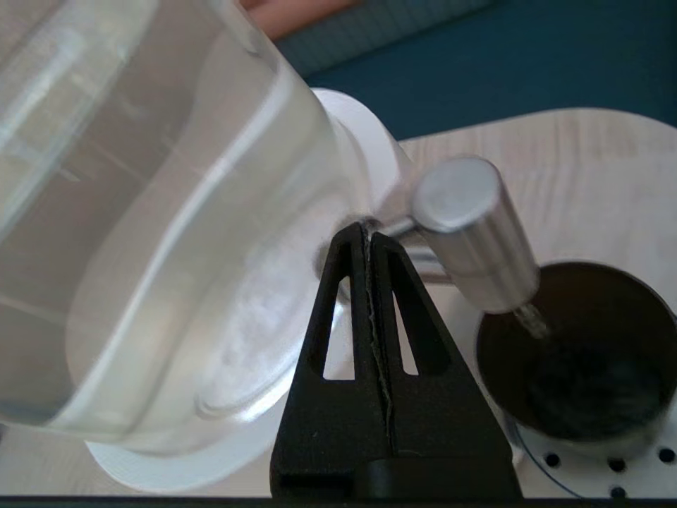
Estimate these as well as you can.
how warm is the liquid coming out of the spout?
Can't tell its temperature from a photo.

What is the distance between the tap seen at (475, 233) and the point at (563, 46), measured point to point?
0.894 metres

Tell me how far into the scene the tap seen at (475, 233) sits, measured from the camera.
0.118 metres

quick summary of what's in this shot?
A black gripper is at the metal tap of a clear dispenser, with liquid running into a dark-interior cup on a light wooden table.

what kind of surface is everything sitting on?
A light wood-grain tabletop

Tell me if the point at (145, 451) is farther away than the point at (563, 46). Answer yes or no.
No

